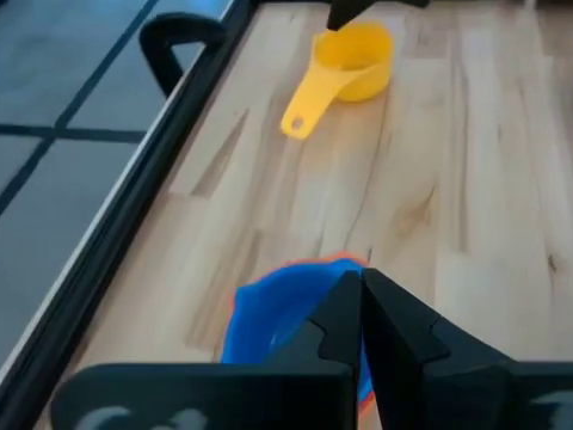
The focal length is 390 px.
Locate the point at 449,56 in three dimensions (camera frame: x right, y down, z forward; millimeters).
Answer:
(170, -165, 389)

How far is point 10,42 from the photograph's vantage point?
236.4 cm

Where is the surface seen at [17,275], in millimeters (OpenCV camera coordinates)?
(-860, 194, 1313)

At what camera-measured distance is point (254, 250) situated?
28.9 cm

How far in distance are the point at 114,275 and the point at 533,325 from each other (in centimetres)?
28.7

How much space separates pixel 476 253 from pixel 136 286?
24.2 cm

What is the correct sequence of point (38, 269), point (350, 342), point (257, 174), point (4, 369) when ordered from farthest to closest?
point (38, 269) > point (257, 174) > point (4, 369) > point (350, 342)

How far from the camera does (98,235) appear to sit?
0.990ft

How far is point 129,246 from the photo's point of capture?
0.310 m

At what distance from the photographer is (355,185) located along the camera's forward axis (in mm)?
309

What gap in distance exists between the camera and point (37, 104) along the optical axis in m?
1.914

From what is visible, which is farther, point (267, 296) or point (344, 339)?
point (267, 296)

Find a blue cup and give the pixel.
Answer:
(284, 323)

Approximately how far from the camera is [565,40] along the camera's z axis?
0.374 meters

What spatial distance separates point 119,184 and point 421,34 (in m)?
0.351

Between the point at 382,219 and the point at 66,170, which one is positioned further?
the point at 66,170

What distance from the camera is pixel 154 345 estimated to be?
259 mm

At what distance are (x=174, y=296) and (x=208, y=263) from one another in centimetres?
3.2
